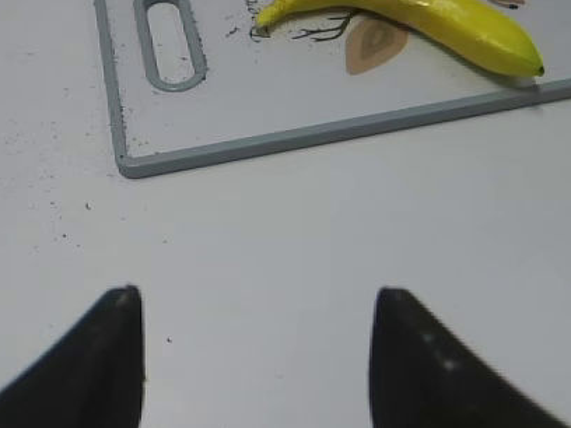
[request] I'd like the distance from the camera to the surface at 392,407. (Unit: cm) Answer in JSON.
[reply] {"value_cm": 10.8}
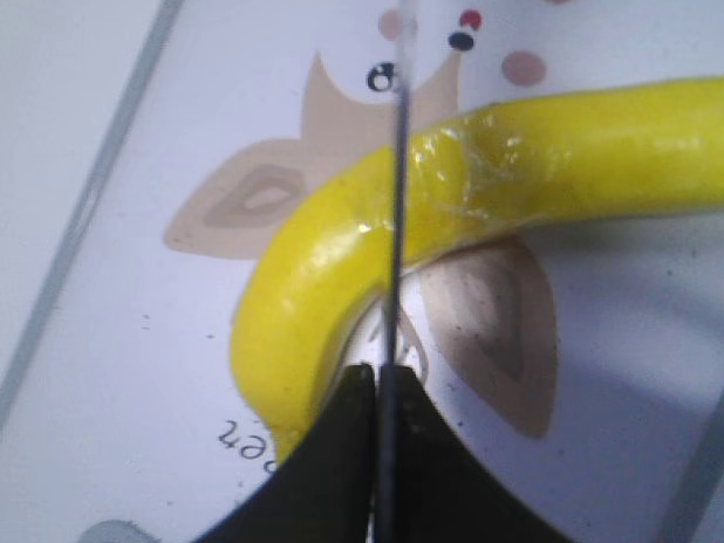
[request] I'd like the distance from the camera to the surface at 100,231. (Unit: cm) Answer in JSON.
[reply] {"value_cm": 19.9}
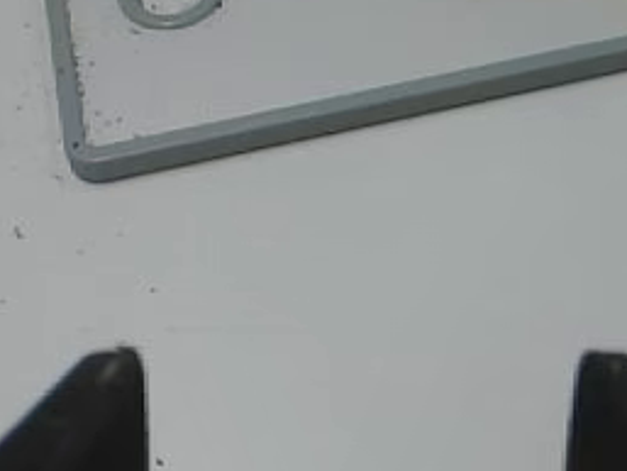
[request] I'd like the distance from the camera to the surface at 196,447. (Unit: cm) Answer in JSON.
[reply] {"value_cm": 34.8}
